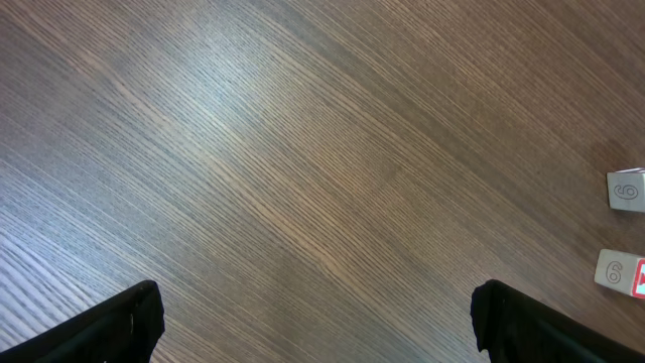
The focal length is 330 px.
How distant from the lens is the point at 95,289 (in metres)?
0.234

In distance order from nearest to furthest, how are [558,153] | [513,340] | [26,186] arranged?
[513,340] < [26,186] < [558,153]

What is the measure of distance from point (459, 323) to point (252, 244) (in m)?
0.176

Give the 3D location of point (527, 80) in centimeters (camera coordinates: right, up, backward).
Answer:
(16.4, 8.3, -26.2)

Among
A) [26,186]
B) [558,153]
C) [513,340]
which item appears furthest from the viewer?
[558,153]

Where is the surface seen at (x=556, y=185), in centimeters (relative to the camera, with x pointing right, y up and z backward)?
(19.1, -0.2, -26.7)

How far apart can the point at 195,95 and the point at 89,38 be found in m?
0.082

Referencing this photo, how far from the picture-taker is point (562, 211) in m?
0.268

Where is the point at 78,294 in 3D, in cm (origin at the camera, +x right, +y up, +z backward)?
(-17.7, -8.1, -23.3)

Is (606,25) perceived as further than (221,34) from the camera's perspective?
Yes

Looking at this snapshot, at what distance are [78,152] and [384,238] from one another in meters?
0.232

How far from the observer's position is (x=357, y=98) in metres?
0.249

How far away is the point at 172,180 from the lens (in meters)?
0.237

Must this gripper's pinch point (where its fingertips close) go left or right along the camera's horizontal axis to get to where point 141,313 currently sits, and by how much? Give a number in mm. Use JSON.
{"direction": "left", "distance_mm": 46}

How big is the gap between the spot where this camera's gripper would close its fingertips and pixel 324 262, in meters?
0.157

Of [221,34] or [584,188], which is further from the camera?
[584,188]

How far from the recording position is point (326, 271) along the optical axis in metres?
0.250

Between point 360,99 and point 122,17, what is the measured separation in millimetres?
181

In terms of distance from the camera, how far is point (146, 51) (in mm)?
233

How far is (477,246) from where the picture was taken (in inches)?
10.30

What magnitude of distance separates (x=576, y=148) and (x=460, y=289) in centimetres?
15.2

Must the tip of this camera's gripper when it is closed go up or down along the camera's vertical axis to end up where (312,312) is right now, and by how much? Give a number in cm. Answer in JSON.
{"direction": "down", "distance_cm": 6.5}

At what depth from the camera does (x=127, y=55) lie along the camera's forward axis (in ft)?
0.761

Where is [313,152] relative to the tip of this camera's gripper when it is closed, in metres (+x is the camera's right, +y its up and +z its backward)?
(-0.007, 0.056, -0.152)

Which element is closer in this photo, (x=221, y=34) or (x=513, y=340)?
(x=513, y=340)

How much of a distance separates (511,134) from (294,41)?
0.186m

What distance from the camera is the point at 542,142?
26.5 centimetres
